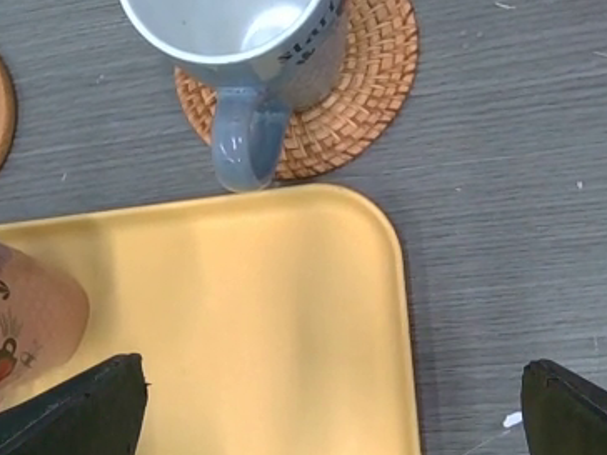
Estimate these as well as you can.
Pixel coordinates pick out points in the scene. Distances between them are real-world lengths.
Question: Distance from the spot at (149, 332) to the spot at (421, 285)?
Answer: 0.121 m

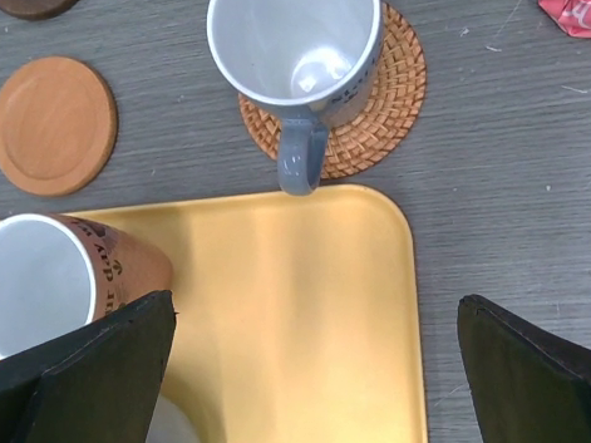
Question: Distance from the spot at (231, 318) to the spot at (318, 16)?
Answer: 0.170 m

